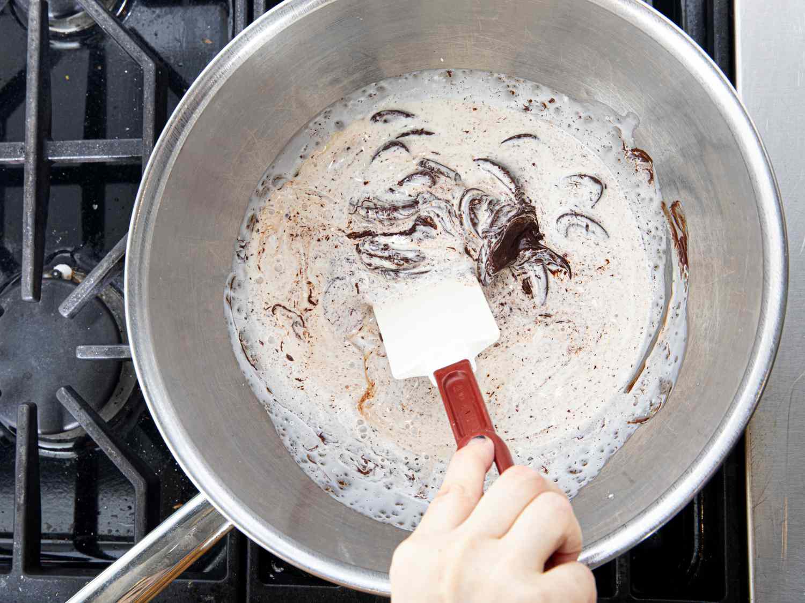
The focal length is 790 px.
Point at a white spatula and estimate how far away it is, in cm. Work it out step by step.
Position in the image: (445, 351)
Opposite edges: (415, 284), (498, 472)
Span in pixels = √((498 - 415)² + (472 - 284)²) = 206 px
Physical span ≈ 10.8 cm
Distance from the camera = focal length × physical span / span in pixels = 790 × 10.8 / 206 = 41.4 cm
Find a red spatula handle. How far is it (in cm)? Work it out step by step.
Position in the image: (468, 409)
Opposite edges: (444, 366), (503, 471)
Span in pixels = √((503 - 444)² + (471 - 366)²) = 120 px
Physical span ≈ 5.8 cm
Distance from the camera = focal length × physical span / span in pixels = 790 × 5.8 / 120 = 38.2 cm
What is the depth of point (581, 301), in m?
0.449
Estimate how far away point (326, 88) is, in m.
0.438
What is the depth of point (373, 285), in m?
0.458
